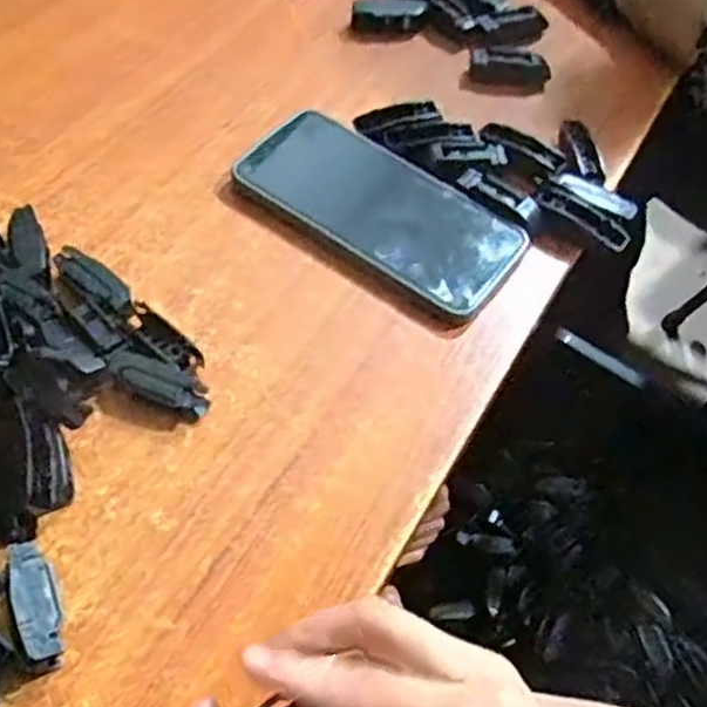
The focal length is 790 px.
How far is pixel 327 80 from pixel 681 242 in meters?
0.879

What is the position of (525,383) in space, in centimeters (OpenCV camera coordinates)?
(17.6, 3.1, 80.1)

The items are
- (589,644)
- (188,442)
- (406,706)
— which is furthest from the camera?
(589,644)

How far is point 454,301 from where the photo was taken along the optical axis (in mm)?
419

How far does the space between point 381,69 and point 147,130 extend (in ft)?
0.546

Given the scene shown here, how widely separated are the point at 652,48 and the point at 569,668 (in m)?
0.527

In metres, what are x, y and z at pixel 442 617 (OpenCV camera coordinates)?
(0.081, 0.241, 0.722)

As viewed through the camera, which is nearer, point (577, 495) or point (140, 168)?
point (140, 168)

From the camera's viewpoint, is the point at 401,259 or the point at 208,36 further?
the point at 208,36

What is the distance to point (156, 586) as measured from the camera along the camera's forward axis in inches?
13.10

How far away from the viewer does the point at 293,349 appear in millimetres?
408

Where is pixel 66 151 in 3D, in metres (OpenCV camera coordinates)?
(-0.171, -0.120, 0.470)

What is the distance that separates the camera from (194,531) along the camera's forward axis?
347mm

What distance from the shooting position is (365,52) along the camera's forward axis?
0.545 m

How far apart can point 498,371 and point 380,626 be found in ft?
0.588

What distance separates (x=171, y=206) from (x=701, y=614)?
2.080 feet

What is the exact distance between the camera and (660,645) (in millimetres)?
731

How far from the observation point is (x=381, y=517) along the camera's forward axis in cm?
35.7

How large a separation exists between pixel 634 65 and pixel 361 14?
0.196 m

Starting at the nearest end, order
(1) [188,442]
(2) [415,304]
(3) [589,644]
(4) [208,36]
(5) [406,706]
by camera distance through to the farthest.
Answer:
(5) [406,706], (1) [188,442], (2) [415,304], (4) [208,36], (3) [589,644]

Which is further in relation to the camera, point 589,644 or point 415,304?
point 589,644

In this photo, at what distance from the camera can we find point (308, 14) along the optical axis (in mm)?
560

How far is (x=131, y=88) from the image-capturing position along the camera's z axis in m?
0.506
